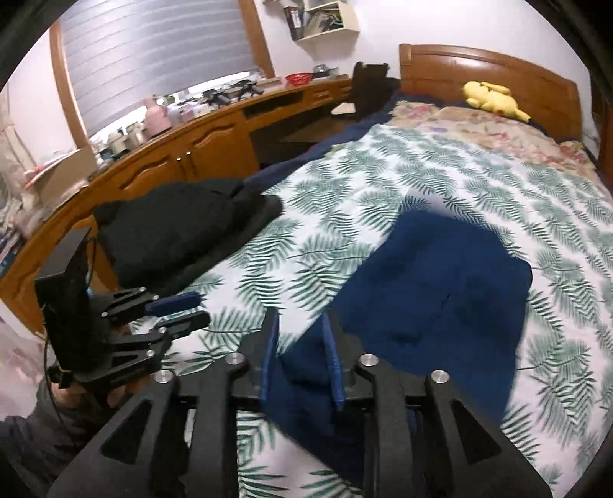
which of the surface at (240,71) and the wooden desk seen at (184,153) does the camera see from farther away the surface at (240,71)
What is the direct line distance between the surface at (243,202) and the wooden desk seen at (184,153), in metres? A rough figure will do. 0.75m
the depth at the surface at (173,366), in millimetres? 264mm
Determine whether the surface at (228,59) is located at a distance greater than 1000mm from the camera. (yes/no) yes
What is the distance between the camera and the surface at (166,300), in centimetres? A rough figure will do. 20cm
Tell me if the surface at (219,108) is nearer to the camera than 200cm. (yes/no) yes
